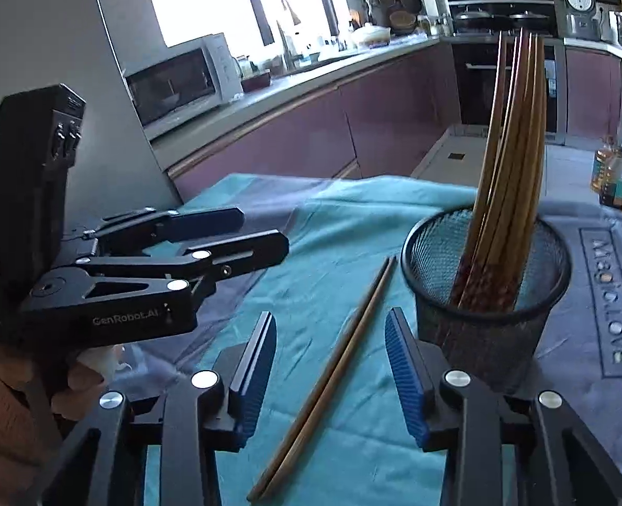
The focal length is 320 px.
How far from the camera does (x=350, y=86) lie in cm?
113.7

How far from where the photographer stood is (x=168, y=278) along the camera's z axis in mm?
126

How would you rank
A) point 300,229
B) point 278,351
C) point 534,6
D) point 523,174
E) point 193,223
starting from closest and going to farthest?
point 523,174 → point 193,223 → point 278,351 → point 300,229 → point 534,6

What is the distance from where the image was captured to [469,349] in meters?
0.139

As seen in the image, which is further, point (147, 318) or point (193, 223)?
point (193, 223)

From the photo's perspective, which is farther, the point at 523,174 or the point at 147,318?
the point at 523,174

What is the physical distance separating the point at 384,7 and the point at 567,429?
2.899 meters

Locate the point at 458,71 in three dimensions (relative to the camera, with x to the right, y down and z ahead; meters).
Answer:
(1.045, -1.293, 1.857)

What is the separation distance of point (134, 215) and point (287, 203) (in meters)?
0.254

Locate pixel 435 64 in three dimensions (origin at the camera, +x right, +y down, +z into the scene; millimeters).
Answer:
(864, -1319, 1857)

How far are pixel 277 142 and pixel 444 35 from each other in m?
1.838

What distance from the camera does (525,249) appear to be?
0.484ft

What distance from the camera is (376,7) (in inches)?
76.93

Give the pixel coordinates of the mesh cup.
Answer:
(484, 345)

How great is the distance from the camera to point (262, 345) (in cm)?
10.2

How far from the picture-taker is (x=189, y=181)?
719mm

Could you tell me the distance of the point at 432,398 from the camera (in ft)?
0.240

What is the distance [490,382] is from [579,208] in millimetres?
241
